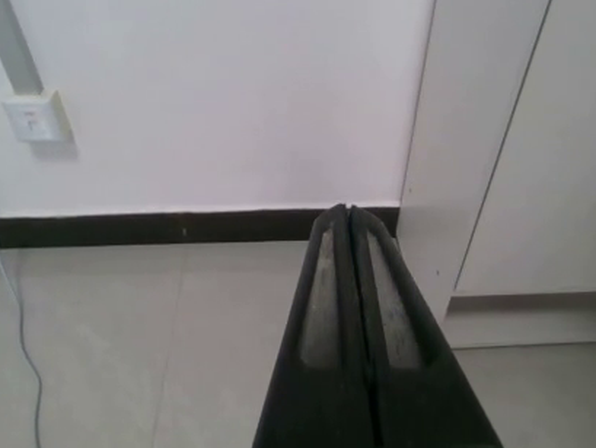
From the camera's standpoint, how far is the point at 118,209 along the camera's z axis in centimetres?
77.7

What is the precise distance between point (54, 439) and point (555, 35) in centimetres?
71.2

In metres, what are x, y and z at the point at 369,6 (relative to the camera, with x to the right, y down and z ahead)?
(0.091, -0.278, 0.614)

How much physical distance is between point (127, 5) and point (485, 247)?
523 mm

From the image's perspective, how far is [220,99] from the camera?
26.70 inches

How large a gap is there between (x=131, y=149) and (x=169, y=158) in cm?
5.5

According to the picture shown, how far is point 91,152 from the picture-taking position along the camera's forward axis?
714 mm

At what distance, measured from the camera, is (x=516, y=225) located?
1.717 ft

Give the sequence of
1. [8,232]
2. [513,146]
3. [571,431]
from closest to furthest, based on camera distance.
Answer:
[513,146], [571,431], [8,232]

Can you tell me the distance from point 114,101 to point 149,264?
26.9cm

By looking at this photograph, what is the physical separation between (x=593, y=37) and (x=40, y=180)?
73.4 cm

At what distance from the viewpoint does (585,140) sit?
17.99 inches

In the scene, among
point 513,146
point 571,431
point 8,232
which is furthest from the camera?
point 8,232

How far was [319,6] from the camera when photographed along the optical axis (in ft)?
2.006

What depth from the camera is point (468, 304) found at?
71.6 centimetres

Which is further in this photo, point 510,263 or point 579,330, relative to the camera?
point 579,330

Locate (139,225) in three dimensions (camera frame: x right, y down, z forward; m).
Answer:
(-0.264, 0.003, 0.789)

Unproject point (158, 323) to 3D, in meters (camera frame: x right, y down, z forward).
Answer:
(-0.214, 0.151, 0.719)

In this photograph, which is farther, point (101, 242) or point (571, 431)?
point (101, 242)

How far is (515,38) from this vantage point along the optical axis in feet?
1.361

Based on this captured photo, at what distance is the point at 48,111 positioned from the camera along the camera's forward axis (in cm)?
64.7

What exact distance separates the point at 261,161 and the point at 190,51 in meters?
0.188

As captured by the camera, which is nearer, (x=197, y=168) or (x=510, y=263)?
(x=510, y=263)
